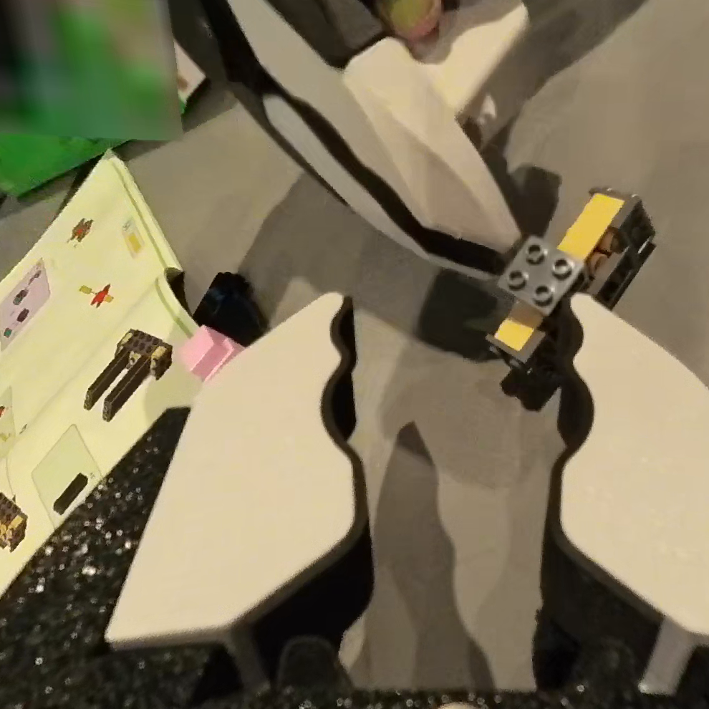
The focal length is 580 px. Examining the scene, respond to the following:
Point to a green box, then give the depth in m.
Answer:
(63, 159), 0.498 m

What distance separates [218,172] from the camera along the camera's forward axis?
13.63 inches

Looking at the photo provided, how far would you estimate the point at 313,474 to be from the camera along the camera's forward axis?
0.273 ft

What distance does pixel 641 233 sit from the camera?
143mm

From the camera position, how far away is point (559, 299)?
13.3 centimetres

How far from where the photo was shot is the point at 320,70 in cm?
13.0

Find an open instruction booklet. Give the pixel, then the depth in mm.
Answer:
(63,397), 302 mm

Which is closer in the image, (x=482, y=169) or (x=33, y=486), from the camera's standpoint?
(x=482, y=169)

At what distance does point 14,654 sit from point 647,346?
100 mm

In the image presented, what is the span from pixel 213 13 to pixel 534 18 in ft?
0.447

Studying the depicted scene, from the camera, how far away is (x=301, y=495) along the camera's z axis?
8.0cm

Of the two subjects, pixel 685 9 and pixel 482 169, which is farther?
pixel 685 9

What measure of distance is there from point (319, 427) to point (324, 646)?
35 millimetres

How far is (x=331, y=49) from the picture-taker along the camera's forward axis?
12.3 cm

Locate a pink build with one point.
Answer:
(208, 352)

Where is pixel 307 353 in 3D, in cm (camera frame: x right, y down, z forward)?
(-0.7, 0.0, 10.8)

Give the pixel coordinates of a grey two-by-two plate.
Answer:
[539,274]

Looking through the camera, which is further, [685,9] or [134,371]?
[134,371]

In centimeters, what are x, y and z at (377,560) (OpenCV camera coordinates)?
(0.8, 5.9, 16.9)

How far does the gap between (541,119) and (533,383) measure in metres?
0.103

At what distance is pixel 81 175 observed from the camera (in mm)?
504
